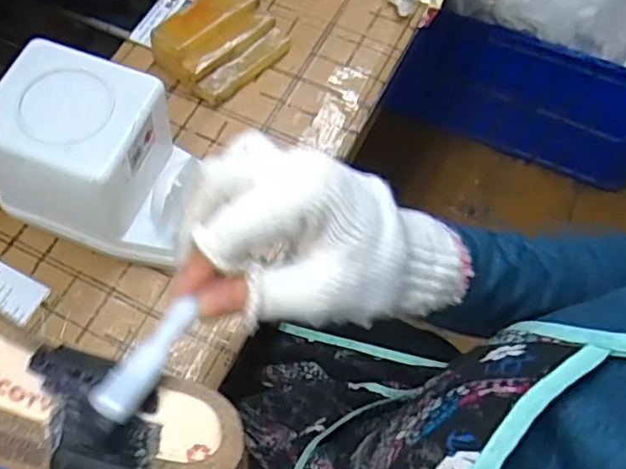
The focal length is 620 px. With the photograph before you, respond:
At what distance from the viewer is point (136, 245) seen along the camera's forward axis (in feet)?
1.460

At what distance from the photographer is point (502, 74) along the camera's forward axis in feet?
4.766

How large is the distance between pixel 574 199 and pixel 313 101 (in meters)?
1.173

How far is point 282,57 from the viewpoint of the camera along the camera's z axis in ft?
1.906

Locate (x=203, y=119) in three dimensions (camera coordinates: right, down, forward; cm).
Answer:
(-9.8, -10.0, 54.1)

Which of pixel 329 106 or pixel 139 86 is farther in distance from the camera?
pixel 329 106

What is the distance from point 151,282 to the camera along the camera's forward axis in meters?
0.458

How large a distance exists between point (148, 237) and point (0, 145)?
0.398 ft

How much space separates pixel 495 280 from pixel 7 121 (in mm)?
312

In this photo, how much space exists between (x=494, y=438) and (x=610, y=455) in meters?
0.032

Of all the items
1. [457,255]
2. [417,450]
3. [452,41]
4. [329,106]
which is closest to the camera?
[417,450]

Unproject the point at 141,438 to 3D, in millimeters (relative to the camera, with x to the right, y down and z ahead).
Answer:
(-65, 78, 223)

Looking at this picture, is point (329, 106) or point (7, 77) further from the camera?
point (329, 106)

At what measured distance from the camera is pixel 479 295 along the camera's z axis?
1.119 feet

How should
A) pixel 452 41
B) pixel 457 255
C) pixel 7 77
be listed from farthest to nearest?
pixel 452 41 → pixel 7 77 → pixel 457 255

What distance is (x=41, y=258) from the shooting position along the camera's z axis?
1.493 feet

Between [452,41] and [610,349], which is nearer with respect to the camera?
[610,349]

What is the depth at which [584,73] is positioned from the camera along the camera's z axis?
1.385 m

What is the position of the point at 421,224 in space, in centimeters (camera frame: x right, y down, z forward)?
(5.1, -0.4, 32.5)

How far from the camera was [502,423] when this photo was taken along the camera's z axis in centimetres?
22.0

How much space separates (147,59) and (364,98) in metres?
0.202

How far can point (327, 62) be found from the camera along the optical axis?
589 millimetres

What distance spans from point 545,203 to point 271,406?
3.991 feet
